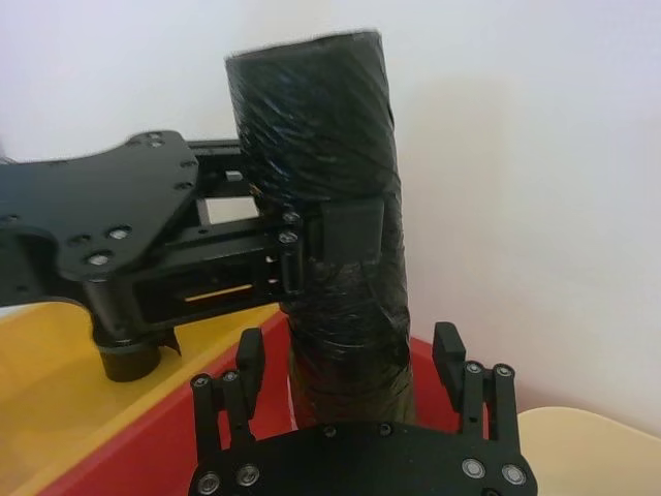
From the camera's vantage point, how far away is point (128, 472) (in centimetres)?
23.6

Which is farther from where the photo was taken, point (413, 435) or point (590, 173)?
point (590, 173)

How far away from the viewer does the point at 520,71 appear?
0.204m

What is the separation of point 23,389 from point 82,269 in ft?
1.154

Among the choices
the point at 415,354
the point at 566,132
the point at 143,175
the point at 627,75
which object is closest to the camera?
the point at 143,175

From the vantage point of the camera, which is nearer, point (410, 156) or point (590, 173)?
point (590, 173)

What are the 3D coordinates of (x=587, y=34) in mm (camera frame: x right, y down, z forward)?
(115, -97, 182)

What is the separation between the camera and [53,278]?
0.345ft

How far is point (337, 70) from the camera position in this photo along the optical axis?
3.80 inches

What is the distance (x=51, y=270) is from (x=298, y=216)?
2.59 inches

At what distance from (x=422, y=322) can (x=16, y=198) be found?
25.9cm

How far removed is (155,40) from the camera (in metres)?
0.357

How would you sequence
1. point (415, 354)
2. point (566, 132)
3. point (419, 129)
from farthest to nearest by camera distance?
1. point (415, 354)
2. point (419, 129)
3. point (566, 132)

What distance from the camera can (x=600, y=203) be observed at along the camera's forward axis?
207 mm

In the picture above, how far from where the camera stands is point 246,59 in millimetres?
99

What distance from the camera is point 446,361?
0.155 meters

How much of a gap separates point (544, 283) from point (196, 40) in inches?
12.49

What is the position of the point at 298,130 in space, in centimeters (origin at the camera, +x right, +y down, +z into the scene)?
(-0.8, -2.9, 10.2)

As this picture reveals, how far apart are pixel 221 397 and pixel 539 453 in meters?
0.219

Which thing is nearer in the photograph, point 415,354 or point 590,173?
point 590,173

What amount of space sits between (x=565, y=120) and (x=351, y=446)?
0.614 feet

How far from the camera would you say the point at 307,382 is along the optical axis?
0.158 meters

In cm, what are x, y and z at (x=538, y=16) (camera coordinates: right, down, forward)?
(9.7, -10.9, 18.9)
